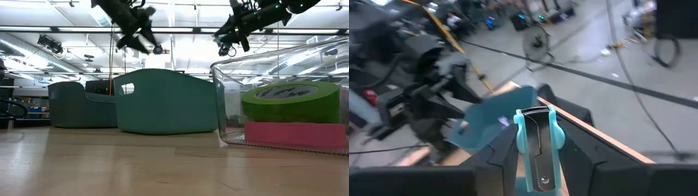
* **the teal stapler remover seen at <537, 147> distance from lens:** 0.10 meters.
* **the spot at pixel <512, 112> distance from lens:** 0.63 meters.
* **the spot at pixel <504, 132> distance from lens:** 0.09 meters.
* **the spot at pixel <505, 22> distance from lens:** 6.15 meters.
